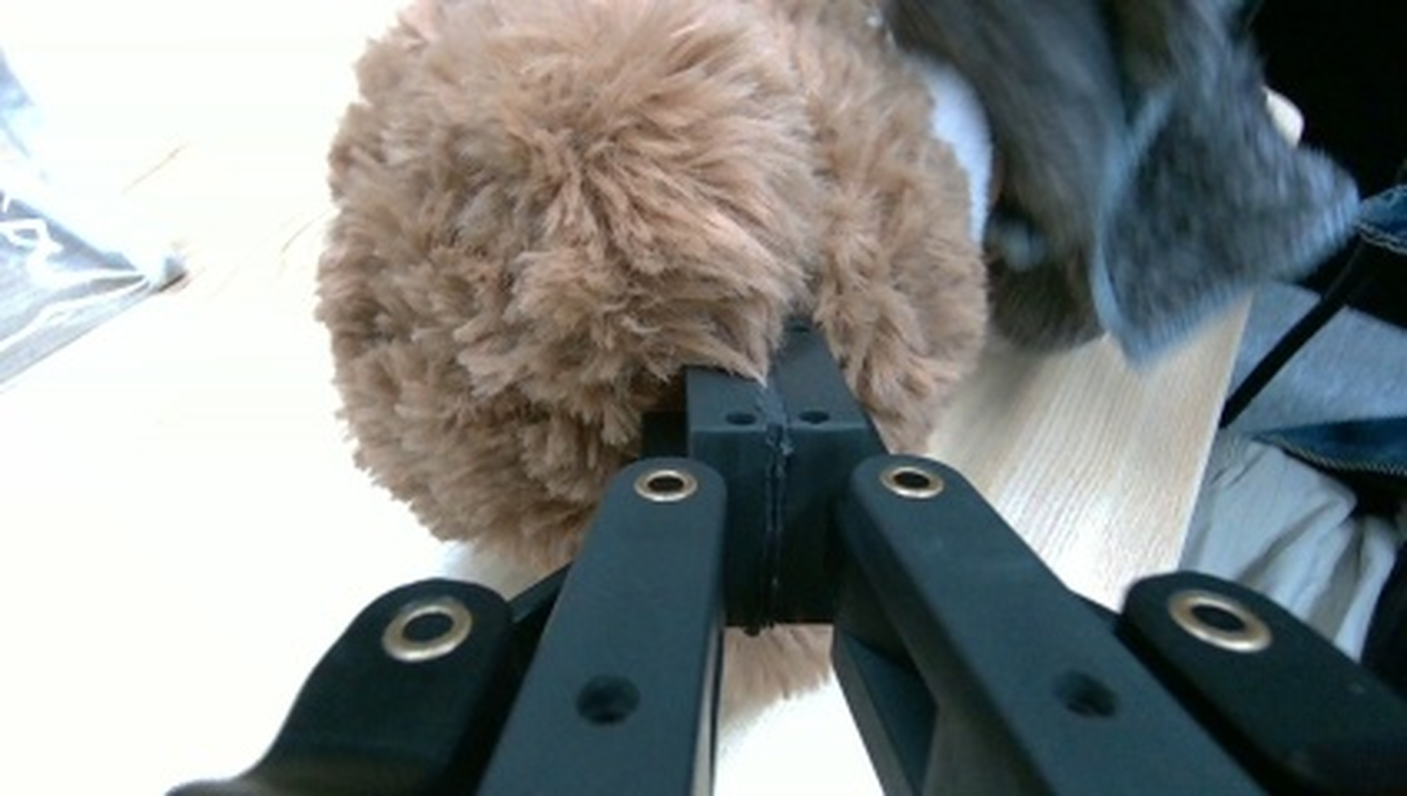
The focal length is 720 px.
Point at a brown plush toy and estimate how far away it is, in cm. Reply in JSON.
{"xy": [642, 174], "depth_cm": 9.2}
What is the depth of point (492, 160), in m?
0.094
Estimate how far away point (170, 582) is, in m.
0.171
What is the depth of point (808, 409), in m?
0.090
